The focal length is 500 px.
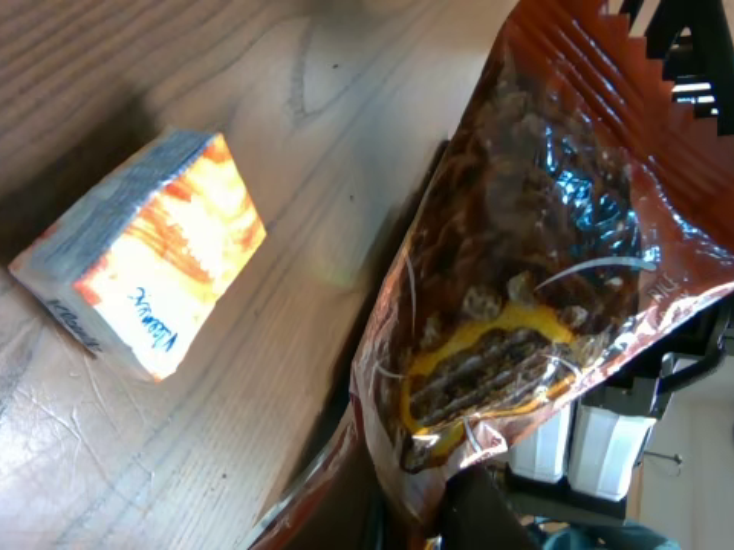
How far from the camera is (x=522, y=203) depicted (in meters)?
0.08

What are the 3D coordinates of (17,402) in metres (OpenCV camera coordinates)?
(-0.107, 0.039, 0.159)

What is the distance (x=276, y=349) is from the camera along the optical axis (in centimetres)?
29.0

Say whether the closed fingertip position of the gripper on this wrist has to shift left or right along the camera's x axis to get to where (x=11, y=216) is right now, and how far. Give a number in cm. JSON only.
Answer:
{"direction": "left", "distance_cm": 10.9}

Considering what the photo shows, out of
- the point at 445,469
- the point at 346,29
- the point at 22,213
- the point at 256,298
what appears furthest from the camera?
the point at 346,29

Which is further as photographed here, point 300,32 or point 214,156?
point 300,32

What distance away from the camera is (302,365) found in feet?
1.04

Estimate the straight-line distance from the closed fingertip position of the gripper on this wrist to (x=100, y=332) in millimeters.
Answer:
107

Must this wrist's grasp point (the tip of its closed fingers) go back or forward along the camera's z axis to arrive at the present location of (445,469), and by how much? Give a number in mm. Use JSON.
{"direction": "back", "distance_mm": 23}

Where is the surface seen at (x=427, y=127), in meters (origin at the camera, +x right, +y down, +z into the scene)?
(0.060, -0.144, 0.482)

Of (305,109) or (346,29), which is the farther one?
(346,29)

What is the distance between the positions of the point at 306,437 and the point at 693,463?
3.39 m

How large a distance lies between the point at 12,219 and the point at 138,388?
0.08 m

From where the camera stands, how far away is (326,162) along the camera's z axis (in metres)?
0.31

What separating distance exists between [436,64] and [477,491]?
0.48m

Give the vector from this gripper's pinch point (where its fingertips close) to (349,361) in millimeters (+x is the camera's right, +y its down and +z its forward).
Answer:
(-19, 33, 290)

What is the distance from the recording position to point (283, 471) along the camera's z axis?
1.038 ft

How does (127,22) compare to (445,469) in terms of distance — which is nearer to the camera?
(445,469)

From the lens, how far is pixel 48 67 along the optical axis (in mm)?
154

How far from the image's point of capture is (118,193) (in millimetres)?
159

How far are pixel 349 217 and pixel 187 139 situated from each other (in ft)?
0.60

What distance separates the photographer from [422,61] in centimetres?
44.9

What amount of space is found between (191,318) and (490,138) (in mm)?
132

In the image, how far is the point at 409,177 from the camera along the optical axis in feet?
1.49

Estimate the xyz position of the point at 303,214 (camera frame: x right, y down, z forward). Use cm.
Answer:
(-3.7, -3.5, 29.6)

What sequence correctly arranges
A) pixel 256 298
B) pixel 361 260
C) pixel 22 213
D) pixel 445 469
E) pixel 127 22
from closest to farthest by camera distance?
1. pixel 445 469
2. pixel 22 213
3. pixel 127 22
4. pixel 256 298
5. pixel 361 260

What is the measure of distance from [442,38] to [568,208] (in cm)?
47.5
